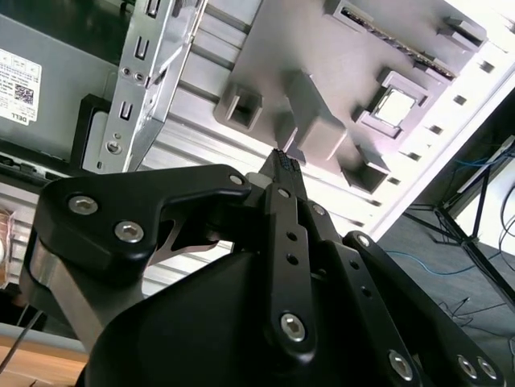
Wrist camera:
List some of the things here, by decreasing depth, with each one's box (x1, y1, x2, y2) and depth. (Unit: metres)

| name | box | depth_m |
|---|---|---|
| blue cable | [455, 149, 513, 168] | 1.372 |
| black metal stand | [403, 167, 515, 313] | 1.260 |

